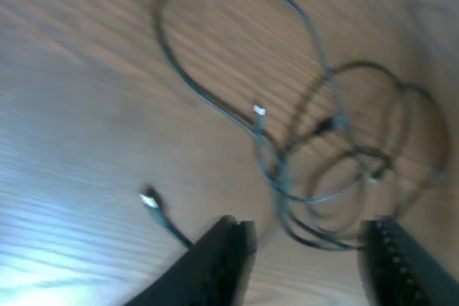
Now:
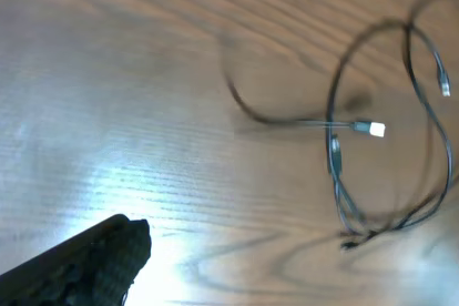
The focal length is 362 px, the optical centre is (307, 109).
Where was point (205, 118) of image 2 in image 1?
[160, 168]
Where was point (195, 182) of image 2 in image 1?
[140, 228]
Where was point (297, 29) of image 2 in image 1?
[253, 99]
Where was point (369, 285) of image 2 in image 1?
out of view
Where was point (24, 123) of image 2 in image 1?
out of view
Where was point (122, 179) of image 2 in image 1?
[69, 218]
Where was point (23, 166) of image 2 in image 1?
out of view
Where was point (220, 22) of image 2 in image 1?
[187, 86]
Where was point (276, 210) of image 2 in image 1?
hidden
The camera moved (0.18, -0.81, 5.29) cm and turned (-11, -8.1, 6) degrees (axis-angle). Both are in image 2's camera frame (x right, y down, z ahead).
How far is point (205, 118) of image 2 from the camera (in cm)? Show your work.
In image 1: (160, 168)
Lens distortion: small
Without the rotation = (160, 168) rotated by (11, 8.1, -6) degrees = (221, 108)
Parallax in x = 221 - 205 = 16 px
Pixels from centre = 221 - 307 = -86 px
Depth = (focal length * move right - pixels from centre * move ahead) / parallax = (362 * 0.18 - (-86) * 5.29) / 16 = (65.16 - (-454.94)) / 16 = 520.1 / 16 = 32.5 cm
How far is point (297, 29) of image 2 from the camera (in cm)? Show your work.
In image 1: (253, 99)
Lens distortion: small
Without the rotation = (253, 99) rotated by (11, 8.1, -6) degrees = (300, 32)
Parallax in x = 300 - 297 = 3 px, too small to triangulate
Depth ~ 34.3 cm
